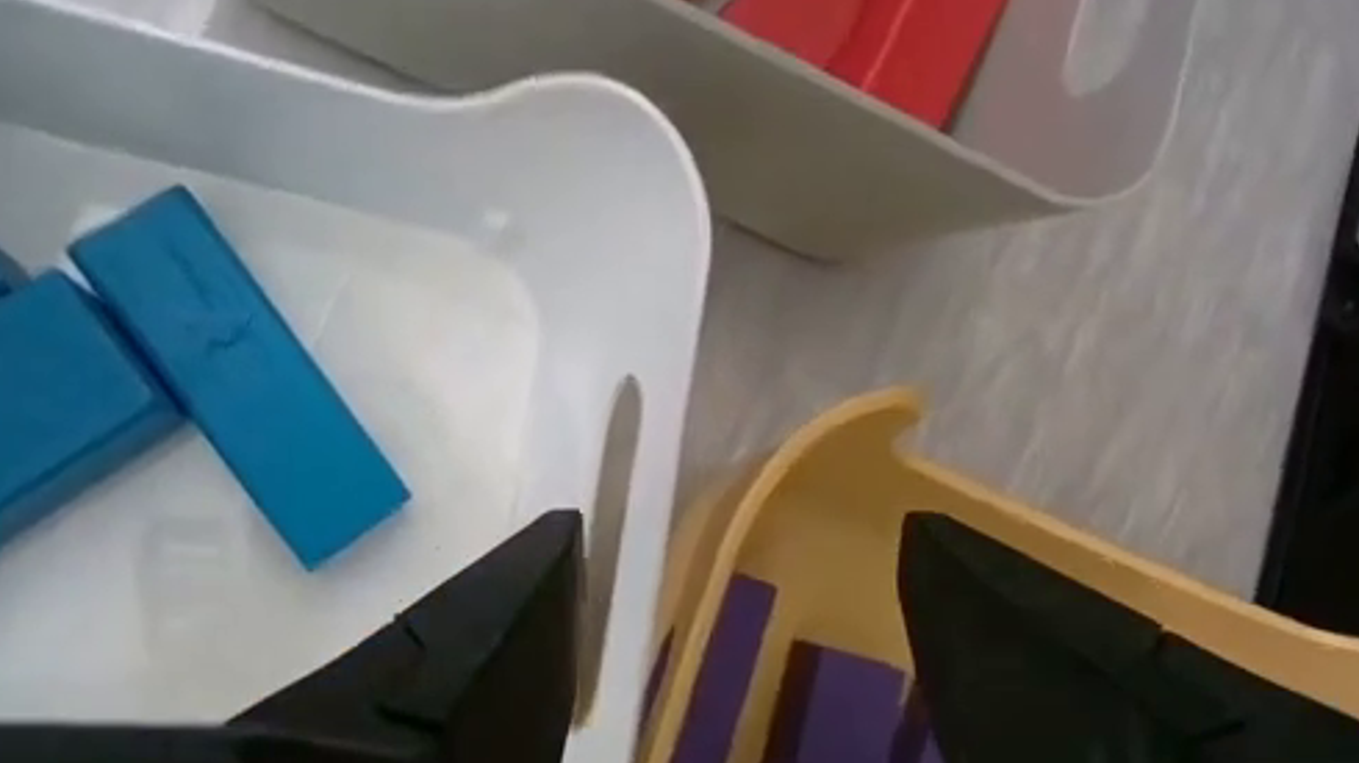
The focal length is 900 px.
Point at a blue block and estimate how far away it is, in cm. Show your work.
Location: (165, 270)
Opposite edges: (124, 217), (359, 536)
Apparent size = sqrt((359 - 124)**2 + (536 - 217)**2) = 396 px
Physical size ~ 7.6 cm
Distance = focal length * physical size / apparent size = 900 * 7.6 / 396 = 17.3 cm
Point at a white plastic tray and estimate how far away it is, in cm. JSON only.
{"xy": [472, 234], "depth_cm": 20.0}
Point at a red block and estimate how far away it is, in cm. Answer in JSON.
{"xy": [936, 1], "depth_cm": 21.3}
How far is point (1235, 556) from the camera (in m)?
0.273
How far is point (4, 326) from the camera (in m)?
0.154
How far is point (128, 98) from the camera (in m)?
0.158
